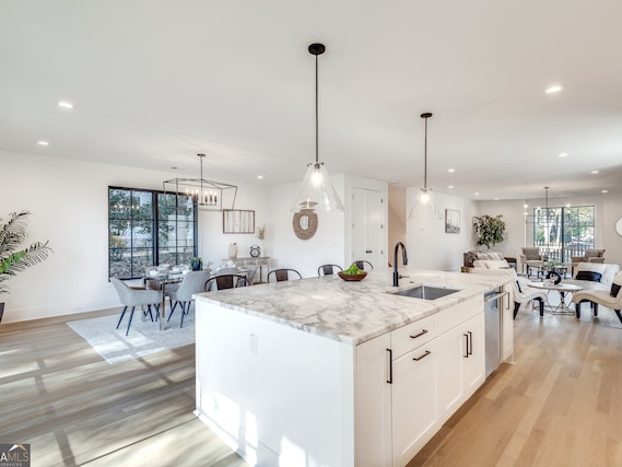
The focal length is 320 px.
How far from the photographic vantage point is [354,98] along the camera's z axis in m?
3.02

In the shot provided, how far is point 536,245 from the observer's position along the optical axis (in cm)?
1183

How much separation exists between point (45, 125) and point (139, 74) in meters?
2.07

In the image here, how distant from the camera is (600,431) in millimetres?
2247

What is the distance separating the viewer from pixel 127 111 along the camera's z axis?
3307 millimetres

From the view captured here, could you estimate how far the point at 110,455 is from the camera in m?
2.01

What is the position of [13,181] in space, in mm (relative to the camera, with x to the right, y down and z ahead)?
(-4611, -813, 5008)

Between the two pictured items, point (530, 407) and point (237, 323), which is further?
point (530, 407)

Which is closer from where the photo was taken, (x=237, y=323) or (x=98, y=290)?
(x=237, y=323)

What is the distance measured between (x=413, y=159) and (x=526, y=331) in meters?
3.05

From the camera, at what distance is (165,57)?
2324mm

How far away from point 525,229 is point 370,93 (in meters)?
11.8

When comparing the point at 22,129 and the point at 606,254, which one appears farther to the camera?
the point at 606,254

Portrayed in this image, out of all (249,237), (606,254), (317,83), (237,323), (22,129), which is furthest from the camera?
(606,254)

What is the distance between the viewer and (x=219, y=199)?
7535 millimetres

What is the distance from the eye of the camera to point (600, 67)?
243 centimetres

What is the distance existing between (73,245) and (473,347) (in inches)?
242

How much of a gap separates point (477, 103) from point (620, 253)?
10.6 metres

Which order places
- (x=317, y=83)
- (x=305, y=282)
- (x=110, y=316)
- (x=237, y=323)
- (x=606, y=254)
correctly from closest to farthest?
(x=237, y=323) < (x=317, y=83) < (x=305, y=282) < (x=110, y=316) < (x=606, y=254)

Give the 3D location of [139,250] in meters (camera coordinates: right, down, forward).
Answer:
(-3.26, 0.33, 6.15)

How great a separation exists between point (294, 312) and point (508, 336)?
262 centimetres

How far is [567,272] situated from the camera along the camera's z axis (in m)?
11.1

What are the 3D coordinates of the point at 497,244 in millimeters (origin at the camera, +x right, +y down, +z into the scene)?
(7355, 432, 12739)
